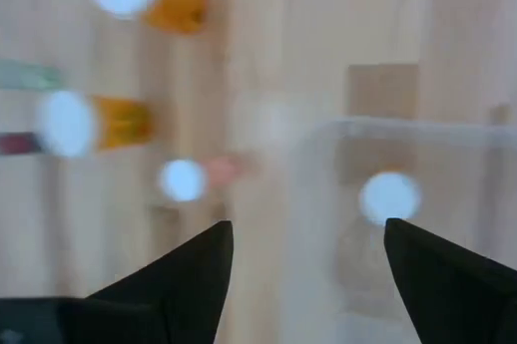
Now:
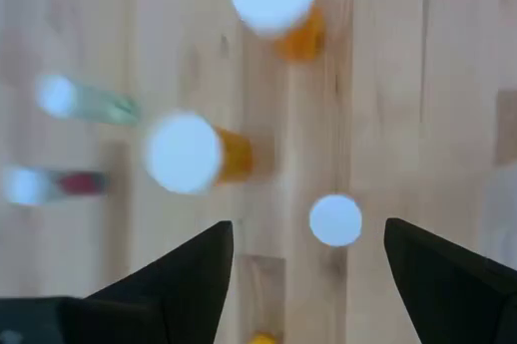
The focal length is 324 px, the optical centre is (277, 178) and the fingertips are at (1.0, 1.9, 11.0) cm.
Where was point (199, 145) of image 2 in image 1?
[74, 116]
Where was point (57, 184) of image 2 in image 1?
out of view
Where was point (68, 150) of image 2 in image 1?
[7, 113]
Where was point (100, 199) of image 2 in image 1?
[38, 157]
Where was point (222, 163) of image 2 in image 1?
[104, 130]
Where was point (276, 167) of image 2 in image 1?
[173, 130]
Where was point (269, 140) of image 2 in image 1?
[165, 106]
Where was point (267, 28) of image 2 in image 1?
[123, 13]
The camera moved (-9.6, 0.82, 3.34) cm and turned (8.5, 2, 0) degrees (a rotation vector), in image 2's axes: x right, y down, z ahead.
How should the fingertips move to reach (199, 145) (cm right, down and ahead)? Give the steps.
In image 1: (74, 116)
Lens distortion: small
With the camera's turn undone = (74, 116) rotated by (-8.5, -2, 0) degrees = (62, 164)
Shift in x = 62 - 199 = -137 px
Pixels from centre = 62 - 277 = -215 px
Depth = (focal length * move right - pixels from centre * move ahead) / shift = (324 * (-9.6) - (-215) * 3.34) / (-137) = (-3110.4 - (-718.1)) / (-137) = -2392.3 / (-137) = 17.5 cm
Right of the camera = (x - centre x) * depth / focal length = (199 - 277) * 17.5 / 324 = -4.2 cm
Down from the camera = (y - centre y) * depth / focal length = (145 - 178) * 17.5 / 324 = -1.8 cm
From the fingertips = (right, down, depth) - fingertips = (-4.2, -1.8, 17.5) - (1.0, 1.9, 11.0) = (-5.2, -3.7, 6.5) cm
Between the fingers? no
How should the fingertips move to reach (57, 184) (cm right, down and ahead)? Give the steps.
In image 1: out of view, so can't triangulate
Depth ≈ 23.1 cm
Right of the camera ≈ -15.9 cm
Down from the camera ≈ 0.5 cm
From the fingertips = (right, down, depth) - fingertips = (-15.9, 0.5, 23.1) - (1.0, 1.9, 11.0) = (-16.9, -1.4, 12.1) cm
Between the fingers? no
